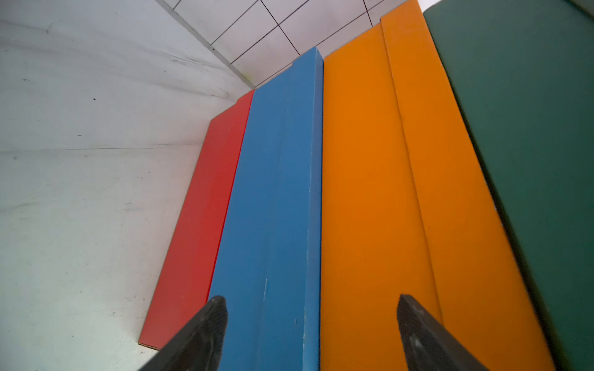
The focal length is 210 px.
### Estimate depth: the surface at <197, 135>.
371 millimeters

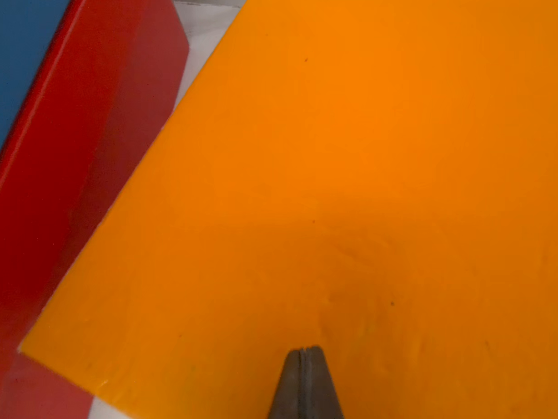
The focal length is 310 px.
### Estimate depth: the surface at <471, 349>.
100 millimeters

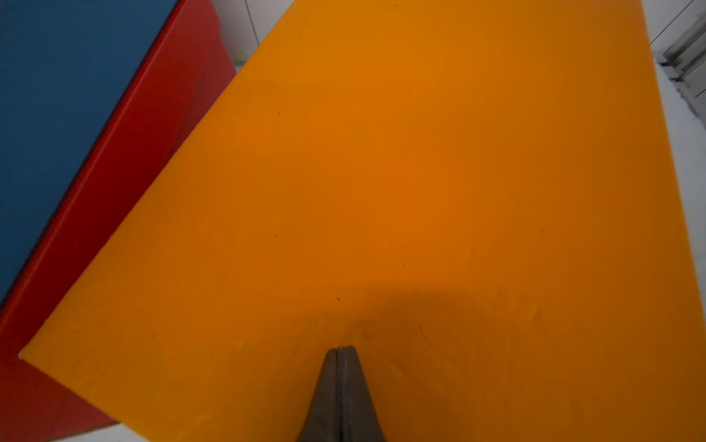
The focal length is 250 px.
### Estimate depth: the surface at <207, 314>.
107 millimeters

